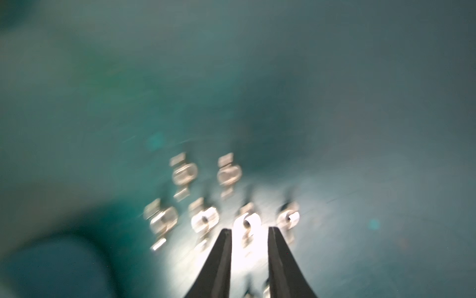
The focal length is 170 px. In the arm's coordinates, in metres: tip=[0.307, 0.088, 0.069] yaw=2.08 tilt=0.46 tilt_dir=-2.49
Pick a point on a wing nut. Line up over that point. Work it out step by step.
Wing nut: pixel (251, 219)
Spot straight below the gripper: (243, 205)
Gap right in the image ≈ 0.008 m
Gap up in the image ≈ -0.012 m
Image right, in the arm's axes = (cos(yaw), sin(yaw)) = (cos(2.08), sin(2.08)) = (-0.487, 0.873)
Image up, in the arm's axes = (-sin(yaw), cos(yaw)) = (-0.873, -0.487)
Move = gap right · image right + gap up · image up = 0.008 · (-0.487, 0.873) + (-0.012) · (-0.873, -0.487) = (0.007, 0.013) m
Target = tip + move = (0.307, 0.088) + (0.007, 0.013) = (0.314, 0.101) m
Distance to move = √(0.007² + 0.013²) = 0.015 m
Already lined up (within 0.02 m)? 0.015 < 0.02, so yes
